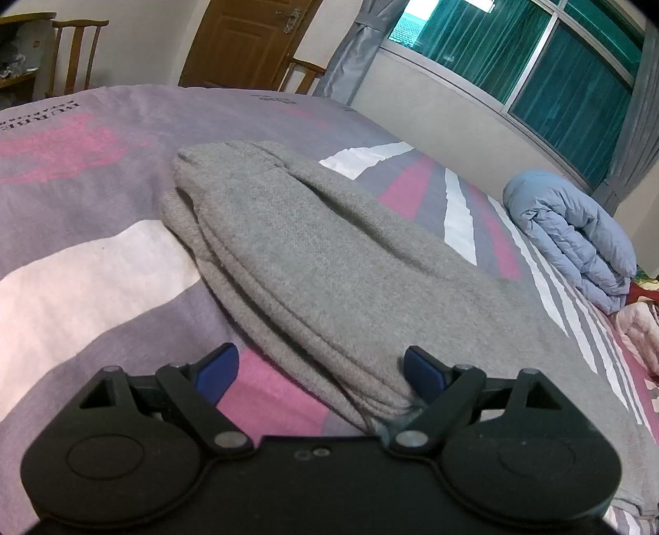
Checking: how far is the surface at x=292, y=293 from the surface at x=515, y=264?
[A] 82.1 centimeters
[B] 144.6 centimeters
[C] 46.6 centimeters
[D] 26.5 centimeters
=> C
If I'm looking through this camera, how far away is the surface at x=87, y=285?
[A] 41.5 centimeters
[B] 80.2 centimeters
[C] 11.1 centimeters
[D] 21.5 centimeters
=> C
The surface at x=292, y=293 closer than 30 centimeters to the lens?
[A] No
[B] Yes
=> B
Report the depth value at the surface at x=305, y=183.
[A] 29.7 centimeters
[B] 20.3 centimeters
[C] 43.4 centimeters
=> B
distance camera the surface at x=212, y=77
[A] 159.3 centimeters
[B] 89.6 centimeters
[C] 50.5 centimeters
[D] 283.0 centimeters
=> A
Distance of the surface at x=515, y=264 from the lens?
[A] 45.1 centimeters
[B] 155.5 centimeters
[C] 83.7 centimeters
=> A
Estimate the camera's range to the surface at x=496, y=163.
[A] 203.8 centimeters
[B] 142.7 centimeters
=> B
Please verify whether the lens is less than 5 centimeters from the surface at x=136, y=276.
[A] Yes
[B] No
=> B
